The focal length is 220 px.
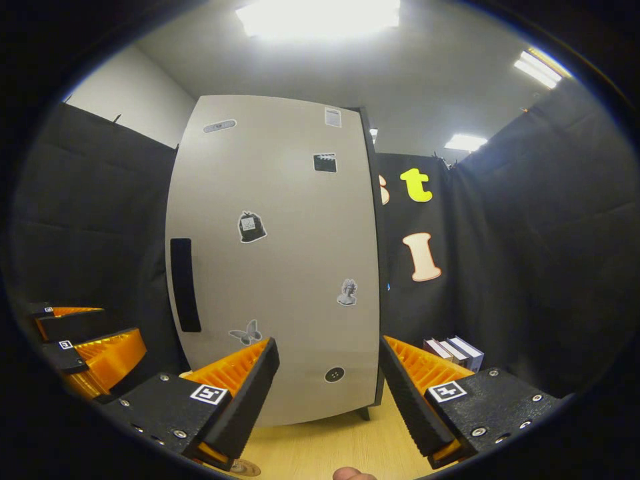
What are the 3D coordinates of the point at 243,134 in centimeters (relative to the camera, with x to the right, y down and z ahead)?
(-9.9, -15.5, 23.3)

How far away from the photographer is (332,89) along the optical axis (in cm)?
159.0

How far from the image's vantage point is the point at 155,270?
54.8cm

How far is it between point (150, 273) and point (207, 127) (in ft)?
1.953

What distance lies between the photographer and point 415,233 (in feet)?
2.919

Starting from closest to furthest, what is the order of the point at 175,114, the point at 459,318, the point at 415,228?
1. the point at 459,318
2. the point at 415,228
3. the point at 175,114

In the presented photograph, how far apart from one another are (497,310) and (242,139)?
922mm

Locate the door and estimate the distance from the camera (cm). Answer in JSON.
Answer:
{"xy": [280, 267], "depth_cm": 23.6}

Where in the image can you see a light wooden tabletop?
(333, 446)

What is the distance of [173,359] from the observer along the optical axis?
51.7 centimetres

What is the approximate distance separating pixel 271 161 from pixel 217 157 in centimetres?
6.8

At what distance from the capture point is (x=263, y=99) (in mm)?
246

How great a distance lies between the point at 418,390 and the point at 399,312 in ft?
2.564

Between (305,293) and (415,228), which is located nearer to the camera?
(305,293)

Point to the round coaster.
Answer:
(243, 467)

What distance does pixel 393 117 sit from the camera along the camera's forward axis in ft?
6.449

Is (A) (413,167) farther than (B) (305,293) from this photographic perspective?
Yes

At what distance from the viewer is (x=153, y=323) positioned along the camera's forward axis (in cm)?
50.9

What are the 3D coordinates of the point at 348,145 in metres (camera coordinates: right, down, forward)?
(0.042, -0.163, 0.293)

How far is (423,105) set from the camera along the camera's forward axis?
165.5 cm
